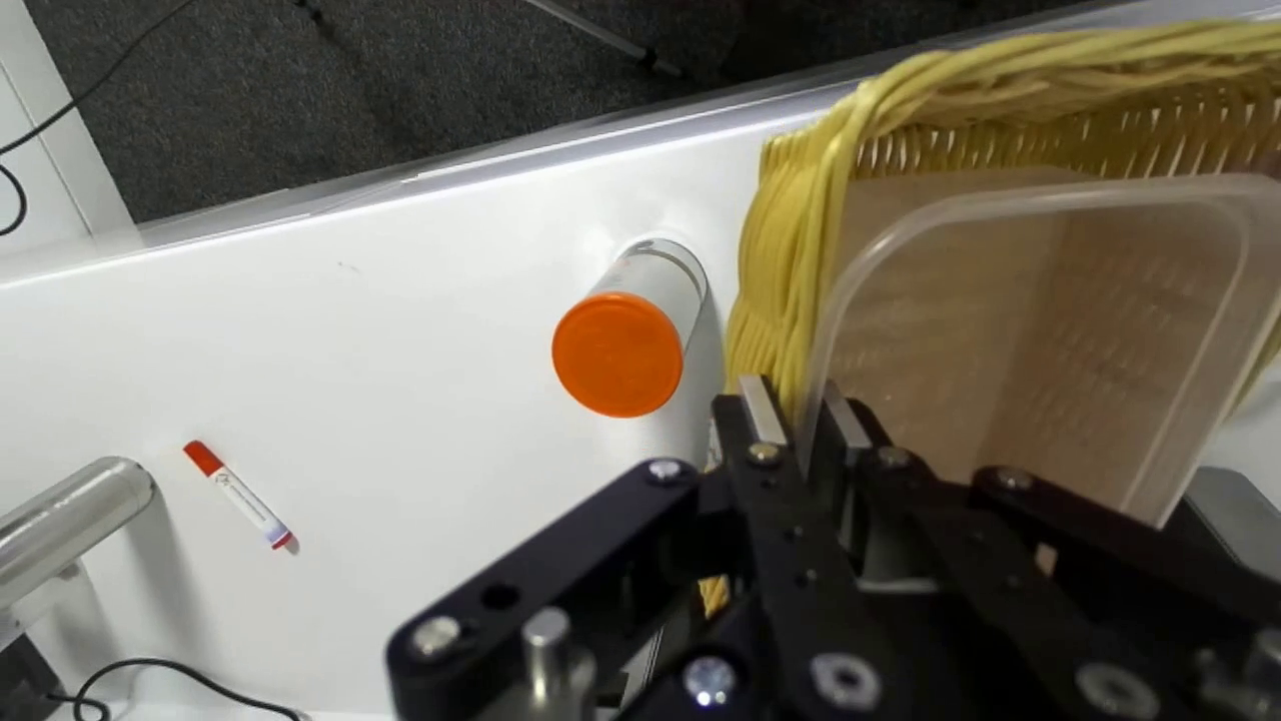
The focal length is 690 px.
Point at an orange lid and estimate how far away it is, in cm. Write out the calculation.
Location: (615, 341)
Edge pixels: (552, 354), (683, 354)
Size in the image = 683 - 552 = 131 px
Actual size ~ 7.5 cm
Distance = focal length * actual size / size in the image = 690 * 7.5 / 131 = 39.5 cm
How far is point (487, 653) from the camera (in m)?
0.083
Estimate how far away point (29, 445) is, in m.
0.744
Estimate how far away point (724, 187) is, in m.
0.466
